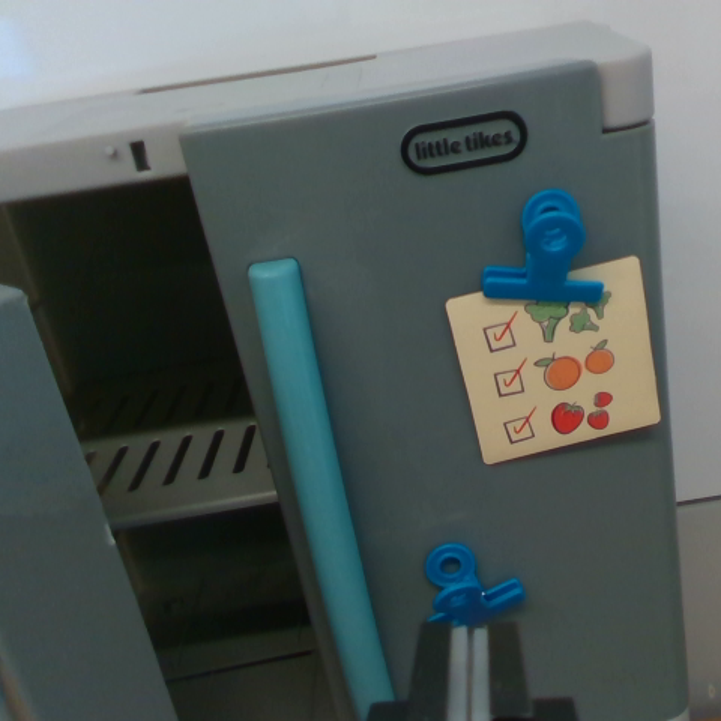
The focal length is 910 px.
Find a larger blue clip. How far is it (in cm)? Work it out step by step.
Location: (544, 248)
Edge pixels: (543, 191), (543, 301)
Apparent span = 301 - 191 = 110 px
Physical span ≈ 4.3 cm
Depth = focal length · physical span / apparent span = 910 · 4.3 / 110 = 35.6 cm
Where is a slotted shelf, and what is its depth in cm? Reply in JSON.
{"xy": [168, 466], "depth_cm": 51.0}
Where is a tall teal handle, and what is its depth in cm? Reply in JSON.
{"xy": [311, 481], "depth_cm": 36.7}
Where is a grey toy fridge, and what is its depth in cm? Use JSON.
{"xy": [619, 68], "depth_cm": 35.1}
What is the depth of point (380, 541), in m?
0.405
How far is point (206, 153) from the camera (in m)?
0.346
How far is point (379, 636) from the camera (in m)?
0.418
